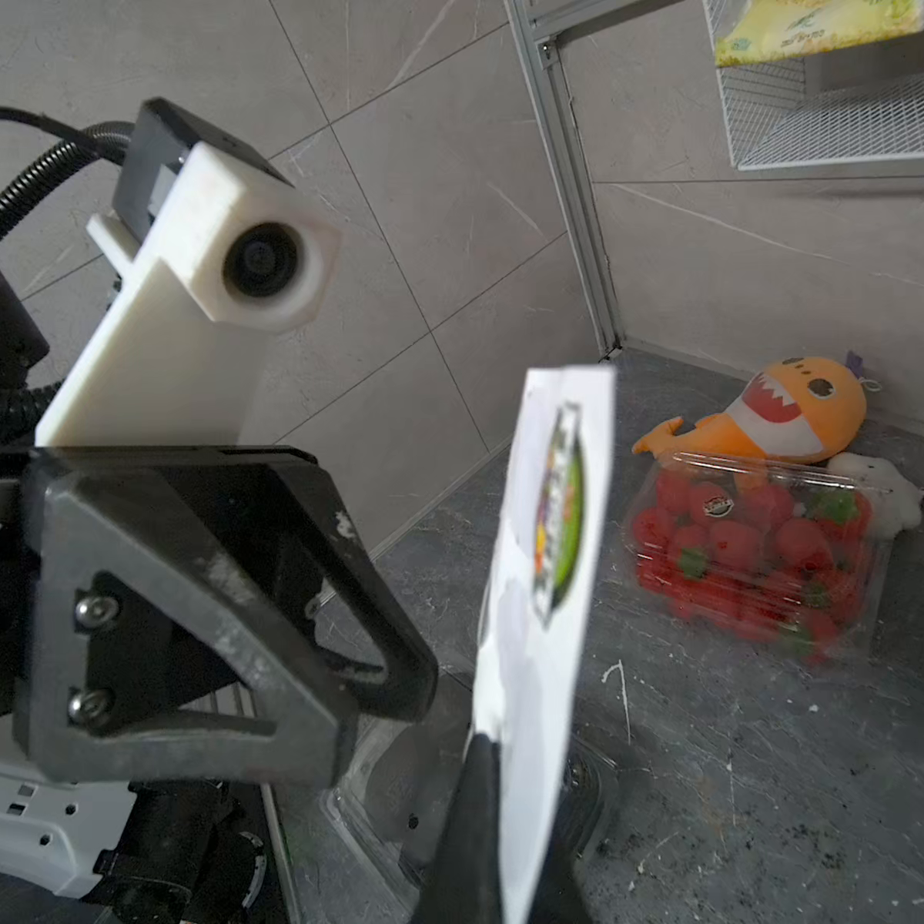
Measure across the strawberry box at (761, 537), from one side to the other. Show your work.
Physical span ≈ 16.0 cm
Opposite edges: (731, 633), (785, 464)
Span in pixels = sqrt((785 - 731)^2 + (633 - 464)^2) = 177 px
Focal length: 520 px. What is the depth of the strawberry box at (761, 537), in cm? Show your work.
Distance from the camera = focal length * physical span / span in pixels = 520 * 16.0 / 177 = 47.0 cm
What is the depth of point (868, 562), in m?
0.384
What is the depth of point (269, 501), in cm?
15.6
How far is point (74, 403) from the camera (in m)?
0.128
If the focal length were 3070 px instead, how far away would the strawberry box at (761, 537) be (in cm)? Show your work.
Distance from the camera = focal length * physical span / span in pixels = 3070 * 16.0 / 177 = 277.5 cm
